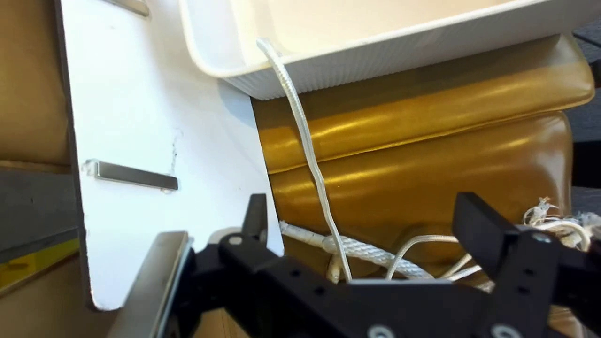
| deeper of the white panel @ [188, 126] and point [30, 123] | The white panel @ [188, 126]. |
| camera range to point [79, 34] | 21.3 centimeters. |
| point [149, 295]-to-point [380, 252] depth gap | 30.1 centimeters. |
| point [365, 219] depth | 39.2 centimeters. |
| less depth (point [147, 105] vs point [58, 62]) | Point [58, 62]. |
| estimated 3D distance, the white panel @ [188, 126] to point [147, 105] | 3.9 centimeters. |
